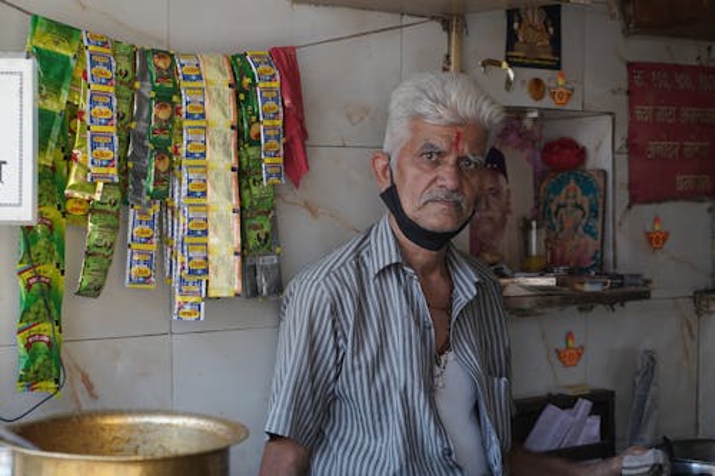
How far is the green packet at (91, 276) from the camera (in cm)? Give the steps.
Opposite edges: (99, 254), (88, 297)
True span ≈ 10.8 cm
Span in the image = √((99 - 88)² + (297 - 254)²) = 44 px
Focal length ≈ 940 px
Distance = focal length × true span / span in the image = 940 × 10.8 / 44 = 230.7 cm
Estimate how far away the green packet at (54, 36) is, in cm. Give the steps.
Opposite edges: (29, 33), (80, 41)
True span ≈ 12.0 cm
Span in the image = √((80 - 29)² + (41 - 33)²) = 52 px
Distance = focal length × true span / span in the image = 940 × 12.0 / 52 = 216.9 cm
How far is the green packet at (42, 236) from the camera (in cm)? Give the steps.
Opposite edges: (44, 205), (44, 265)
True span ≈ 13.9 cm
Span in the image = 265 - 205 = 60 px
Distance = focal length × true span / span in the image = 940 × 13.9 / 60 = 217.8 cm
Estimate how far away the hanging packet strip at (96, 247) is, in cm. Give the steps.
Opposite edges: (109, 184), (91, 297)
True span ≈ 27.9 cm
Span in the image = √((109 - 91)² + (297 - 184)²) = 114 px
Distance = focal length × true span / span in the image = 940 × 27.9 / 114 = 230.1 cm
